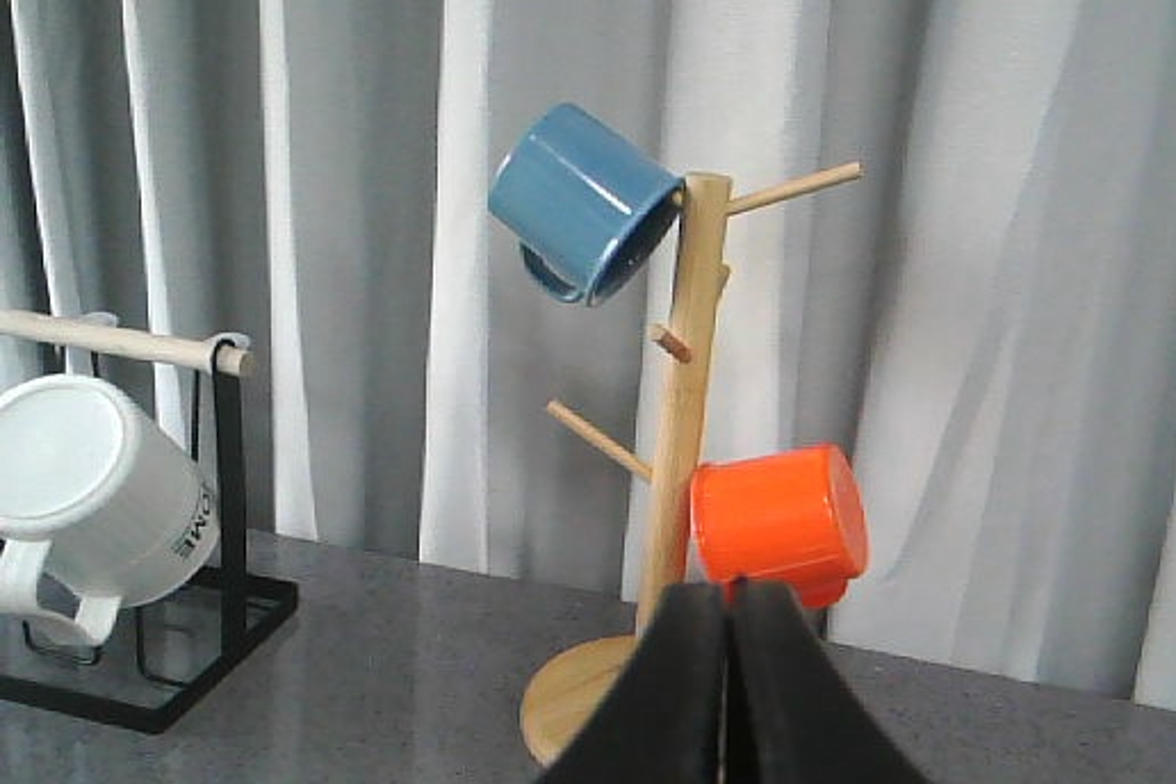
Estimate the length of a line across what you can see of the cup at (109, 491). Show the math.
Physical span ≈ 12.0 cm
Endpoints: (109, 386), (109, 632)
Span in the image = 632 - 386 = 246 px
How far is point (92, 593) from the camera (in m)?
0.522
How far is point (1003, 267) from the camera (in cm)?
59.2
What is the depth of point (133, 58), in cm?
63.8
